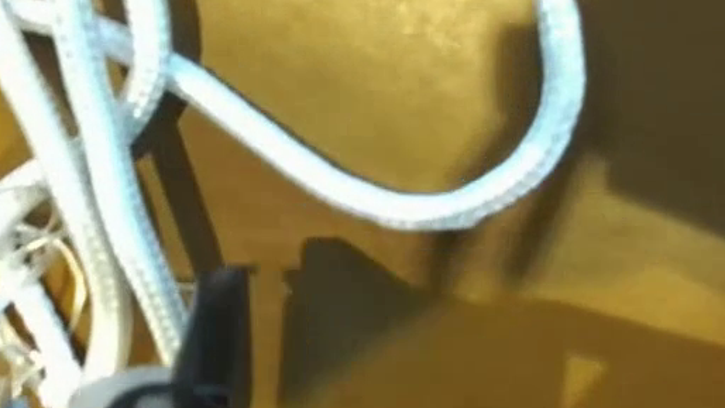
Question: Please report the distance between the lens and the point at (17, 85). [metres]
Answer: around 0.185 metres

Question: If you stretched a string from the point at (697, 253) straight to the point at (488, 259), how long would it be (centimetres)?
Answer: around 3.6 centimetres

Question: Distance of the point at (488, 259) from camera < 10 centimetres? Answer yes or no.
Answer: no

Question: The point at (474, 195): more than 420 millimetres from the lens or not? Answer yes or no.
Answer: no

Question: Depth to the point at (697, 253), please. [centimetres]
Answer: around 18.2 centimetres

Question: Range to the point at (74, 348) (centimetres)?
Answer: around 20.5 centimetres

